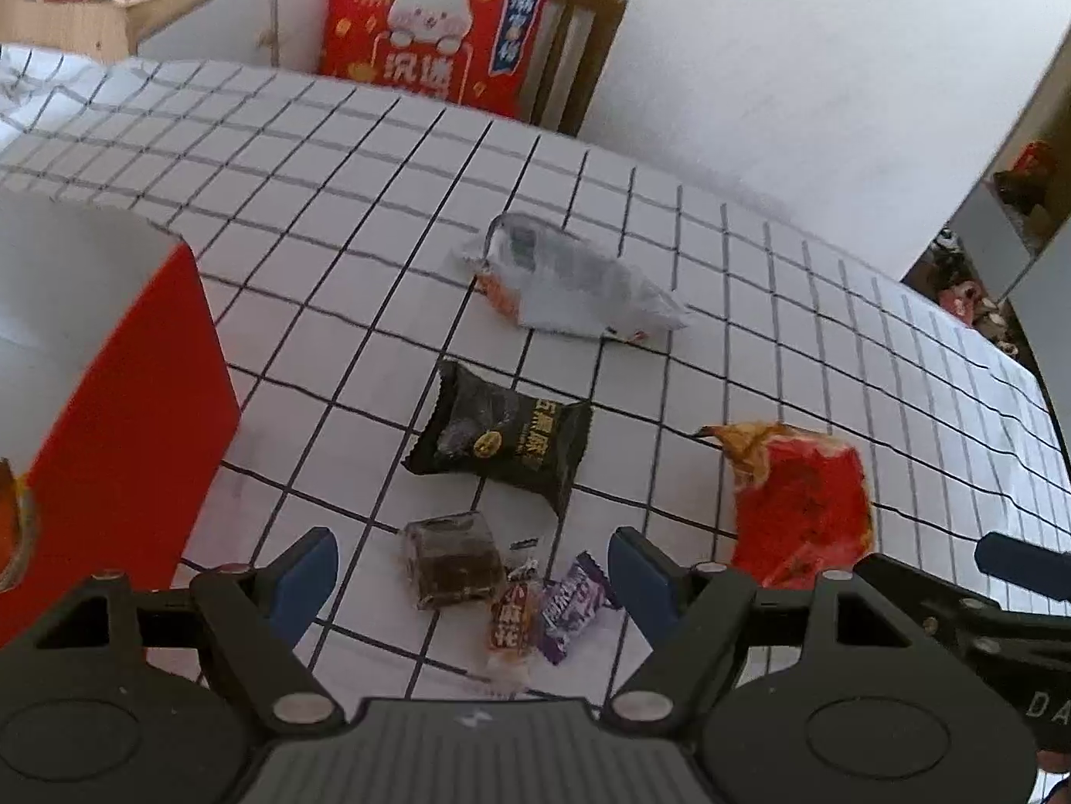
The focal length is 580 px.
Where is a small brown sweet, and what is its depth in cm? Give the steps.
Position in the image: (452, 557)
Edges: (407, 568), (499, 550)
Apparent size = √((499 - 407)² + (568 - 550)²) = 94 px
Actual size ≈ 3.6 cm
Distance from the camera = focal length × actual size / apparent size = 580 × 3.6 / 94 = 22.2 cm
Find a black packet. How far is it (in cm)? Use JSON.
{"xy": [502, 444], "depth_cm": 23.3}
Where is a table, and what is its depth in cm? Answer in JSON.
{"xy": [341, 140], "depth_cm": 37.8}
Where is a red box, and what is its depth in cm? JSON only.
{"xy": [124, 441], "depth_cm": 15.5}
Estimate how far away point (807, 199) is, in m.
0.993
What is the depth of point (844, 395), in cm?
32.4
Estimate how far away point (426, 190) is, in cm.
35.8
